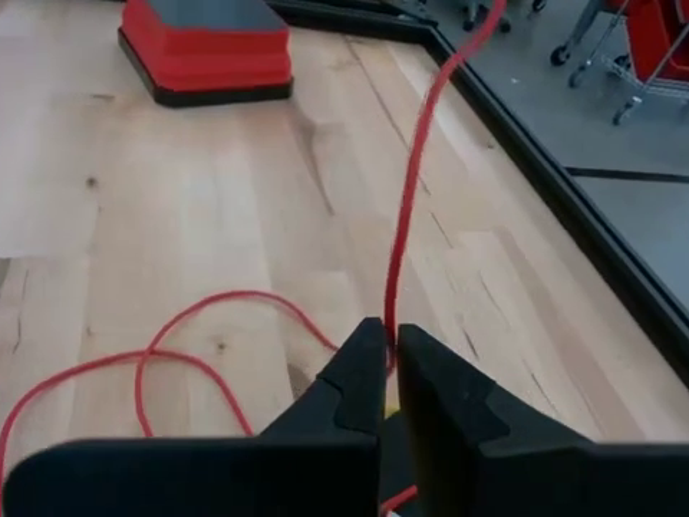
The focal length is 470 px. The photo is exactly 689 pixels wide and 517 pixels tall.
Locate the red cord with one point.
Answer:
(388,333)

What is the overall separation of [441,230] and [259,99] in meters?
0.180

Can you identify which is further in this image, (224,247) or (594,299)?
(594,299)

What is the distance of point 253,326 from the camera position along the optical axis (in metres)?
0.226

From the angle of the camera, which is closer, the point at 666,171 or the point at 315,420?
the point at 315,420

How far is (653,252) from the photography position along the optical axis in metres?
1.735

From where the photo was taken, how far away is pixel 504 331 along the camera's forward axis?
0.262 m

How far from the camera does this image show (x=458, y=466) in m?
0.064

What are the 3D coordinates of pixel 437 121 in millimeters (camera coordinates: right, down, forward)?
(84, -124, 420)

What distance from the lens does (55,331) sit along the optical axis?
201 millimetres

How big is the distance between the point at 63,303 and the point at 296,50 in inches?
13.32

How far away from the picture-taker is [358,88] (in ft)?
1.402

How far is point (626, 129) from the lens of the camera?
249.4 centimetres

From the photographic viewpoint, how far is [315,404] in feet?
0.217

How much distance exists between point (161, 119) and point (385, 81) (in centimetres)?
22.3

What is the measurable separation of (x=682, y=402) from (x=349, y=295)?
0.196m

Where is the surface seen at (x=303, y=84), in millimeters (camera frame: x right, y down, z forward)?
(-36, -154, 409)

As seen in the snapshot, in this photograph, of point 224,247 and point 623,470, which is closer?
point 623,470
